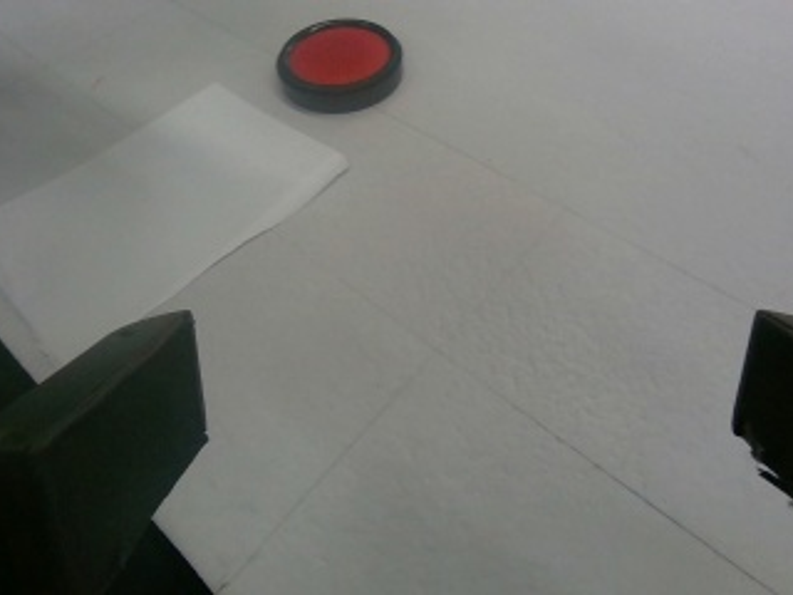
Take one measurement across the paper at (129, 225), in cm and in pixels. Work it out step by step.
Real span ≈ 14.7 cm
Edges: (11, 296), (289, 129)
Span in pixels = √((289 − 11)² + (296 − 129)²) = 324 px
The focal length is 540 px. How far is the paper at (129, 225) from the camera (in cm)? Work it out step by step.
Depth = focal length × real span / span in pixels = 540 × 14.7 / 324 = 24.5 cm
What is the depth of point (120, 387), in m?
0.067
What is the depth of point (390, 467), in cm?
18.3
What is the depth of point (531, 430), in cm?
18.8
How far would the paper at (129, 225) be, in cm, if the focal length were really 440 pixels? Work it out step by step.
Depth = focal length × real span / span in pixels = 440 × 14.7 / 324 = 20.0 cm
